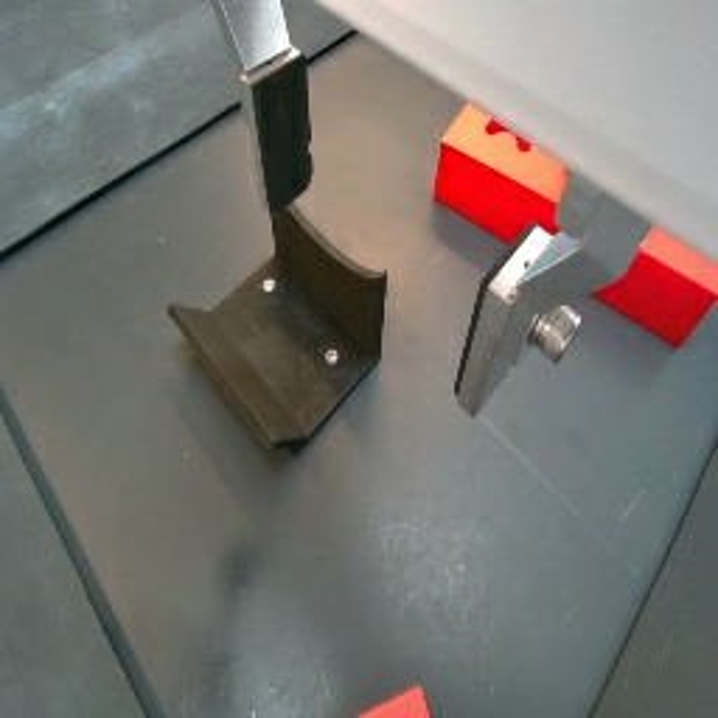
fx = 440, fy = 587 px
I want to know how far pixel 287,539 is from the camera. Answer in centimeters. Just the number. 28
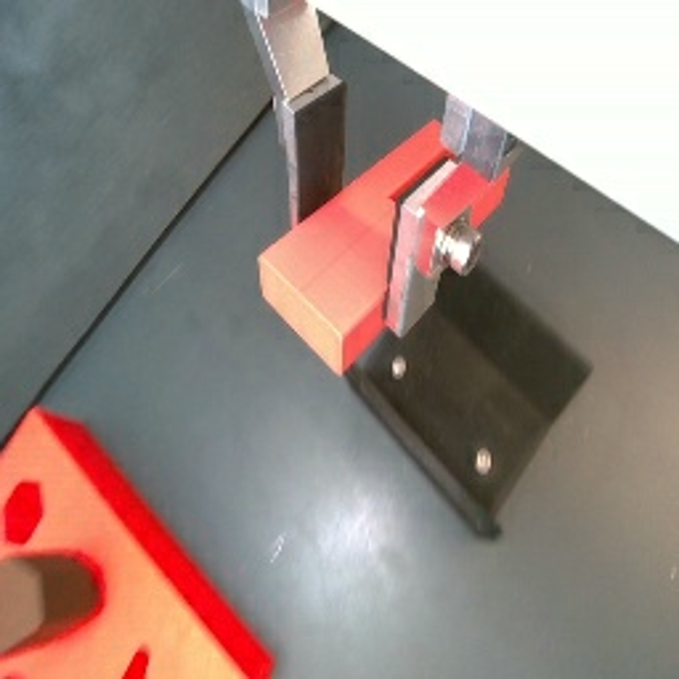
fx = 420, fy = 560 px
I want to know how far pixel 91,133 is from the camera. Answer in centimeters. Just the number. 35
